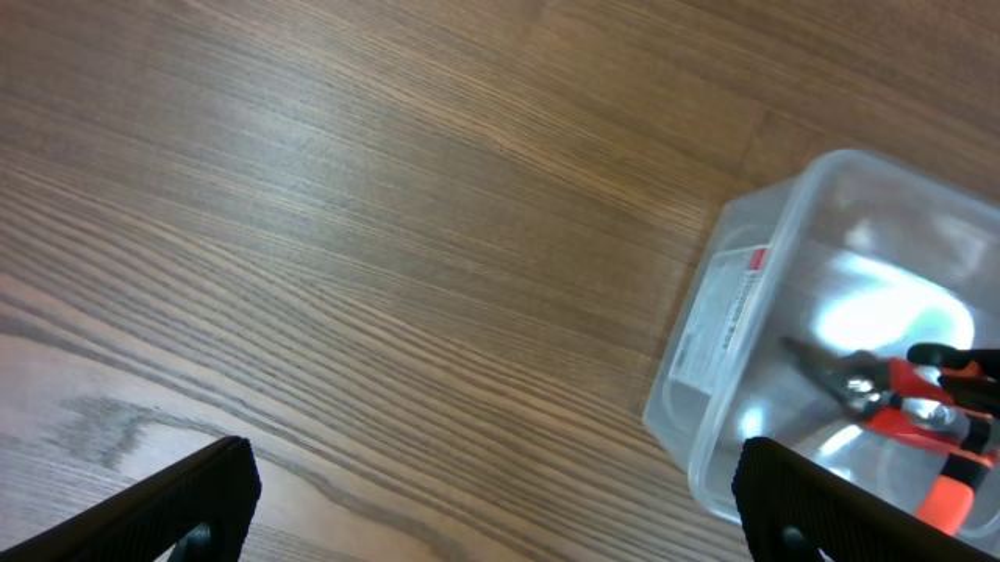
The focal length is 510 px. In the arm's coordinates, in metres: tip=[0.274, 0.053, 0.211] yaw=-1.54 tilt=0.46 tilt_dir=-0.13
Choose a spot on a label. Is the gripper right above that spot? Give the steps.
Label: pixel (730, 280)
Where the gripper would land: (470, 336)
Error right in the image ≈ 0.134 m
Error up in the image ≈ 0.037 m
Image right, in the arm's axes = (cos(yaw), sin(yaw)) = (cos(-1.54), sin(-1.54)) = (0.031, -1.000)
Image up, in the arm's axes = (-sin(yaw), cos(yaw)) = (1.000, 0.031)
Move = error right × image right + error up × image up = 0.134 × (0.031, -1.000) + 0.037 × (1.000, 0.031) = (0.041, -0.133) m
Target = tip + move = (0.274, 0.053) + (0.041, -0.133) = (0.315, -0.080) m
Distance to move = √(0.041² + (-0.133)²) = 0.139 m
Lined up (within 0.02 m)? 0.139 ≥ 0.02, so no
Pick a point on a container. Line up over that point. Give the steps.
Container: pixel (849, 266)
Where the gripper would land: (470, 336)
Error right in the image ≈ 0.257 m
Error up in the image ≈ 0.048 m
Image right, in the arm's axes = (cos(yaw), sin(yaw)) = (cos(-1.54), sin(-1.54)) = (0.031, -1.000)
Image up, in the arm's axes = (-sin(yaw), cos(yaw)) = (1.000, 0.031)
Move = error right × image right + error up × image up = 0.257 × (0.031, -1.000) + 0.048 × (1.000, 0.031) = (0.056, -0.256) m
Target = tip + move = (0.274, 0.053) + (0.056, -0.256) = (0.330, -0.203) m
Distance to move = √(0.056² + (-0.256)²) = 0.262 m
Already lined up (within 0.02 m)? 0.262 ≥ 0.02, so no
